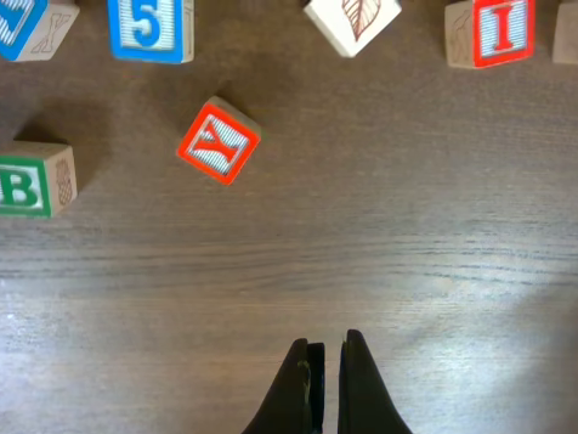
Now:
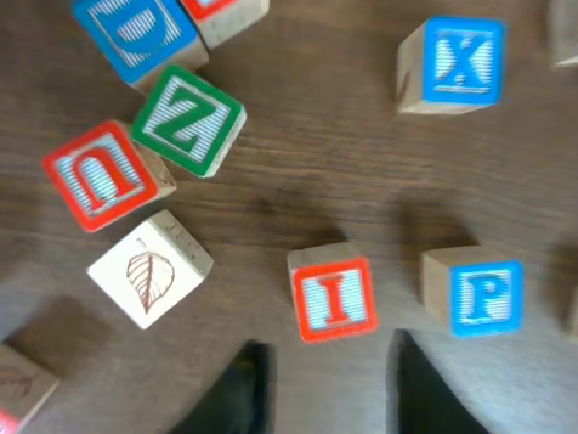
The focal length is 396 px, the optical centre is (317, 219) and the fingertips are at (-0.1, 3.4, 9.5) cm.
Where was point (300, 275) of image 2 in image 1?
[478, 6]
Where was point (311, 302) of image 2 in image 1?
[484, 31]
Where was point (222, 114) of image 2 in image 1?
out of view
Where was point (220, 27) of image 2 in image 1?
out of view
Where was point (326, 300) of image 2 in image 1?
[496, 30]
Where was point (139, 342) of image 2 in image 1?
[321, 93]
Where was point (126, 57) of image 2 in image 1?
out of view
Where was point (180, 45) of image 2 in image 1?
out of view
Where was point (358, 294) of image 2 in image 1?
[522, 24]
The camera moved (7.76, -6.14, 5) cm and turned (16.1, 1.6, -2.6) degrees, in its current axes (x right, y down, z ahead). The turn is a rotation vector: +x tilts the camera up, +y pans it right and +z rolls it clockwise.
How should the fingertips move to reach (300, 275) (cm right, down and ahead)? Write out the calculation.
Match in image 1: (478, 6)
Lens distortion: small
Without the rotation = (478, 6) rotated by (-16.1, -1.6, 2.6) degrees = (457, 141)
Parallax in x = 457 - 300 = 157 px
Pixels from centre = 457 - 317 = 140 px
Depth = (focal length * move right - pixels from centre * move ahead) / parallax = (396 * 7.76 - 140 * 5) / 157 = (3072.96 - 700) / 157 = 2372.96 / 157 = 15.1 cm
Right of the camera = (x - centre x) * depth / focal length = (300 - 317) * 15.1 / 396 = -0.6 cm
Down from the camera = (y - centre y) * depth / focal length = (275 - 219) * 15.1 / 396 = 2.1 cm
From the fingertips = (right, down, depth) - fingertips = (-0.6, 2.1, 15.1) - (-0.1, 3.4, 9.5) = (-0.5, -1.3, 5.6) cm
If I closed now, would that point be between the fingertips? no
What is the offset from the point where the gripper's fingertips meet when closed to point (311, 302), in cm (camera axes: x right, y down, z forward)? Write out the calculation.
Match in image 1: (484, 31)
Lens distortion: small
Without the rotation = (484, 31) rotated by (-16.1, -1.6, 2.6) degrees = (463, 162)
Parallax in x = 463 - 311 = 152 px
Pixels from centre = 463 - 317 = 146 px
Depth = (focal length * move right - pixels from centre * move ahead) / parallax = (396 * 7.76 - 146 * 5) / 152 = (3072.96 - 730) / 152 = 2342.96 / 152 = 15.4 cm
Right of the camera = (x - centre x) * depth / focal length = (311 - 317) * 15.4 / 396 = -0.2 cm
Down from the camera = (y - centre y) * depth / focal length = (302 - 219) * 15.4 / 396 = 3.2 cm
From the fingertips = (right, down, depth) - fingertips = (-0.2, 3.2, 15.4) - (-0.1, 3.4, 9.5) = (-0.1, -0.2, 5.9) cm
If I closed now, would that point be between the fingertips? no
